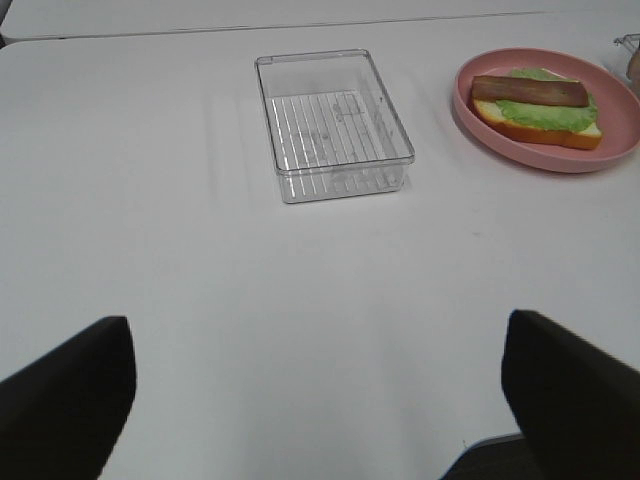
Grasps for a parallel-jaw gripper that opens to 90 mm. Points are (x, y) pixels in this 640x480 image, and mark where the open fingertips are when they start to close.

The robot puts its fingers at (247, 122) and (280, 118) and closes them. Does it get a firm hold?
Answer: Yes

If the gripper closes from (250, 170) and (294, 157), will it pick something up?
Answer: Yes

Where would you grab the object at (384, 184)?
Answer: [[359, 108], [394, 102]]

